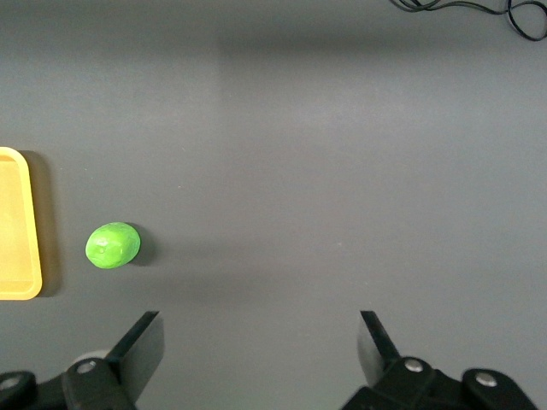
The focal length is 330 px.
### What's the distance from my viewpoint to the apple at <112, 245>?
Options: 352 cm | 186 cm | 52 cm | 98 cm
52 cm

### What distance separates the surface at <500, 341> from the camera?
Options: 202 cm | 59 cm | 110 cm
59 cm

### Measure how far the apple at <112, 245> and the surface at <449, 324> are from each other.
Options: 34 cm | 60 cm
60 cm

### Please report the distance between the lens and the surface at <379, 149>.
Options: 100 cm | 183 cm | 55 cm
55 cm

### Tell me how far into the scene the surface at <449, 324> sits, measured from the camera.
Options: 59 cm | 29 cm
59 cm

### Estimate the real-world distance between the surface at <363, 382> and the surface at <348, 356>.
Options: 6 cm | 21 cm | 11 cm
6 cm

### Has the surface at <286, 330> got more than 78 cm of space between it and the camera?
Options: Yes | No
No

### Compute the depth of the surface at <363, 382> in camera coordinates.
Options: 30 cm | 125 cm | 254 cm | 62 cm
62 cm

